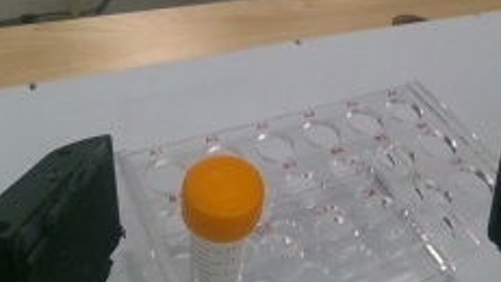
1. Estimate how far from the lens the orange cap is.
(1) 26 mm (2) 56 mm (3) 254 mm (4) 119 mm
4
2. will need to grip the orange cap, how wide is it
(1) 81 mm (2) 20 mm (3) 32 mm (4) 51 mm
2
